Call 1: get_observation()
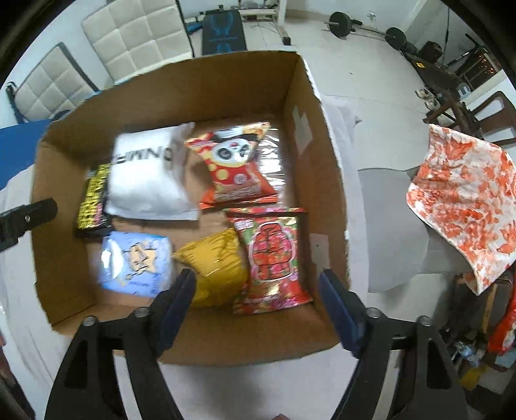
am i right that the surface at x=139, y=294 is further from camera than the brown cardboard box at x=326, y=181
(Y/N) Y.
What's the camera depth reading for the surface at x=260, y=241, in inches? 9.1
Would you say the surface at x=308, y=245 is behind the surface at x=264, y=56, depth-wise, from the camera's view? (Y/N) Y.
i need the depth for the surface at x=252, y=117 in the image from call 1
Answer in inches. 10.1
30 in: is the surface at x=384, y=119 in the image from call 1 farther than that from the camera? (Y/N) Y.
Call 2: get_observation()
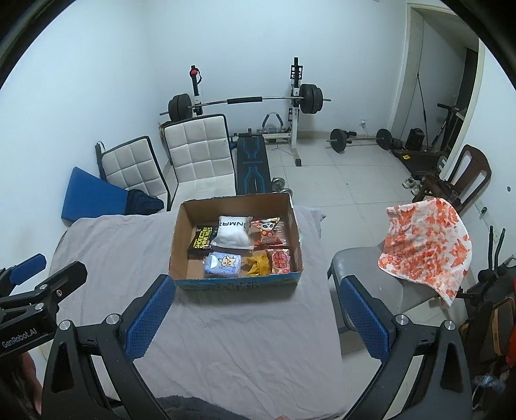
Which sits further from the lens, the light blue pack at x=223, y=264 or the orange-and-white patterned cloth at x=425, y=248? orange-and-white patterned cloth
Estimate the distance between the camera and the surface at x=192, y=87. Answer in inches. 68.2
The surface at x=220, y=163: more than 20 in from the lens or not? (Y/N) Y.
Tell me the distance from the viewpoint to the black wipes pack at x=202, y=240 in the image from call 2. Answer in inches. 23.6
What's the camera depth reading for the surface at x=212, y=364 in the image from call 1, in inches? 5.2
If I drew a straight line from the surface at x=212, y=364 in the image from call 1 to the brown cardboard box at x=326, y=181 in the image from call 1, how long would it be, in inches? 7.4
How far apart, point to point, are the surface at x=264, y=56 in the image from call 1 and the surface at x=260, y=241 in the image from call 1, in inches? 8.1
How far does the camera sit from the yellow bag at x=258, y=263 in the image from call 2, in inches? 20.9
